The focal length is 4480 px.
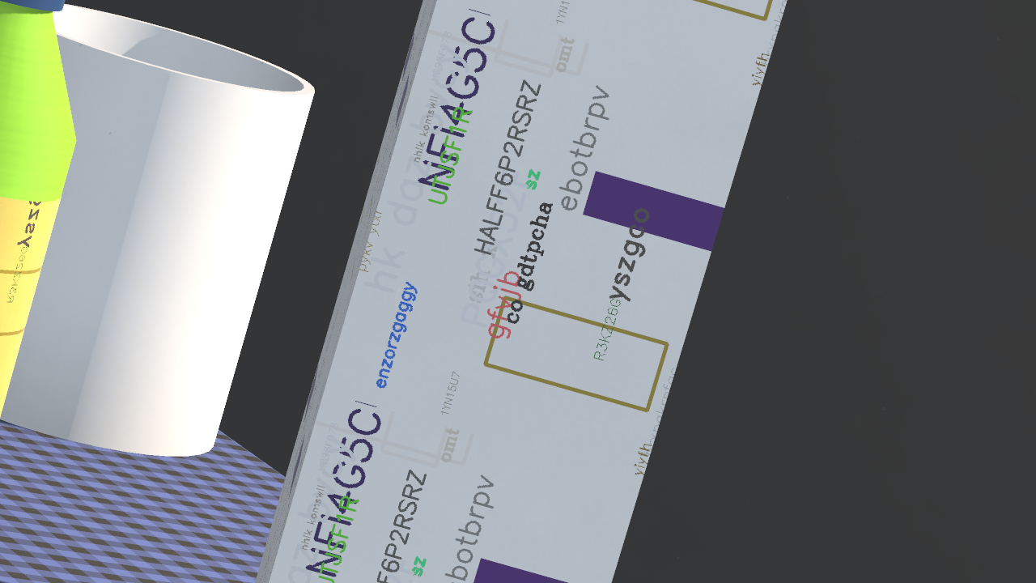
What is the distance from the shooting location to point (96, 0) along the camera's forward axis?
3.662 metres

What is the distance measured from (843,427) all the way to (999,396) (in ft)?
0.416

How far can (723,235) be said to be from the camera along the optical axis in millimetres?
3461

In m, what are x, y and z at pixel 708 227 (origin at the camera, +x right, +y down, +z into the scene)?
(0.037, -0.012, 0.860)

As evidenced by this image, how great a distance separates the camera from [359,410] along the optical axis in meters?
0.865

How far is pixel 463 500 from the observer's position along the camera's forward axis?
0.868m

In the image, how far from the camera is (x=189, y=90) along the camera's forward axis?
1.167m

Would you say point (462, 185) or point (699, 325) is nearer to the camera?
point (462, 185)

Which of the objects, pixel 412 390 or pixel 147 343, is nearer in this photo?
pixel 412 390

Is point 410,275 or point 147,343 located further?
point 147,343

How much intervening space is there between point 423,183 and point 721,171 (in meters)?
0.057

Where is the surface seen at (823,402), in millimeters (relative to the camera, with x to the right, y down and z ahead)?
(234, 85, 3435)

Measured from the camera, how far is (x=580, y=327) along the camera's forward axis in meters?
0.863

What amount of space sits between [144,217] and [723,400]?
231.1 cm

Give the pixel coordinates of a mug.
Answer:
[154,235]

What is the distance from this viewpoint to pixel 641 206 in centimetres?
85.9

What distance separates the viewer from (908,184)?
11.163ft

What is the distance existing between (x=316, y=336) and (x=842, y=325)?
443 millimetres
